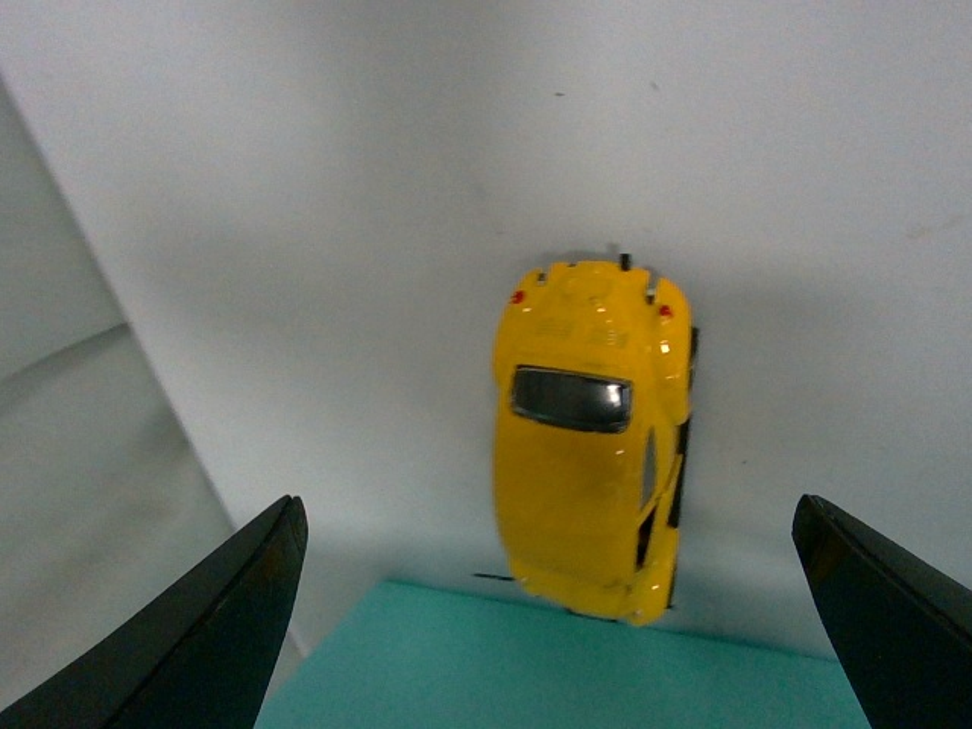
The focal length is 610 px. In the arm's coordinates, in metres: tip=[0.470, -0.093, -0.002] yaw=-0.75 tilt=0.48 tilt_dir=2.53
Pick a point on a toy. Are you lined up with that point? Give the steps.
Toy: at (593, 441)
Going straight down, the gripper lands at: (594, 409)
Error right in the image ≈ 0.001 m
Error up in the image ≈ -0.007 m
Image right, in the arm's axes = (cos(yaw), sin(yaw)) = (cos(-0.75), sin(-0.75)) = (0.732, -0.682)
Image up, in the arm's axes = (-sin(yaw), cos(yaw)) = (0.682, 0.732)
Move = error right × image right + error up × image up = 0.001 × (0.732, -0.682) + (-0.007) × (0.682, 0.732) = (-0.004, -0.006) m
Target = tip + move = (0.470, -0.093) + (-0.004, -0.006) = (0.466, -0.099) m
Distance to move = √((-0.004)² + (-0.006)²) = 0.007 m
Lined up (within 0.02 m)? 0.007 < 0.02, so yes
